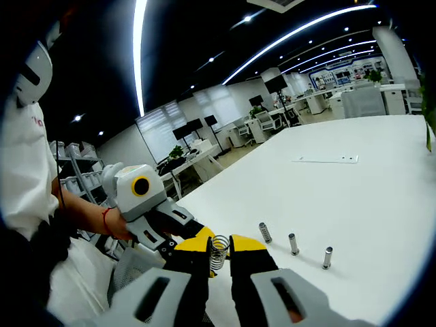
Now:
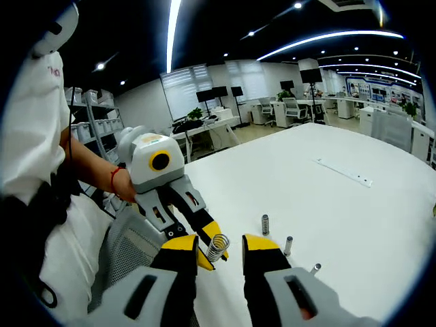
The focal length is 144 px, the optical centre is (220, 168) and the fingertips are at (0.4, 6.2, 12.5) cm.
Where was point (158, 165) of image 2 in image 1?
[140, 191]
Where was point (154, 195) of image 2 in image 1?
[143, 220]
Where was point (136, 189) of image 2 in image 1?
[125, 217]
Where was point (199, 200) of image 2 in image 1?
[186, 214]
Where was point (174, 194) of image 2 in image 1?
[161, 215]
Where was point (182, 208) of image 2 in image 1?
[172, 226]
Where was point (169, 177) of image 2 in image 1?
[153, 201]
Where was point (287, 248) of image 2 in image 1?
[293, 246]
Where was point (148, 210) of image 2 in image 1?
[140, 235]
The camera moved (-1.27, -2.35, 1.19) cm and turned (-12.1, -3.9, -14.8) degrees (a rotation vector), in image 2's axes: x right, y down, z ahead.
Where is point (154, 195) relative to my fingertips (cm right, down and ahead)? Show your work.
Match in image 1: (143, 220)
Lens distortion: too large to triangulate
Estimated depth: about 17.5 cm
Right of the camera: about -8.8 cm
Down from the camera: about 3.5 cm
From the fingertips = (right, down, depth) - fingertips = (-8.8, 3.5, 17.5) - (0.4, 6.2, 12.5) = (-9.2, -2.7, 5.0) cm
Would the fingertips close on that exact spot? no
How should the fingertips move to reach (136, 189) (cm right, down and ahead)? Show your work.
Match in image 1: (125, 217)
Lens distortion: too large to triangulate
Estimated depth: about 16.3 cm
Right of the camera: about -11.0 cm
Down from the camera: about 2.6 cm
From the fingertips = (right, down, depth) - fingertips = (-11.0, 2.6, 16.3) - (0.4, 6.2, 12.5) = (-11.4, -3.6, 3.8) cm
Would the fingertips close on that exact spot? no
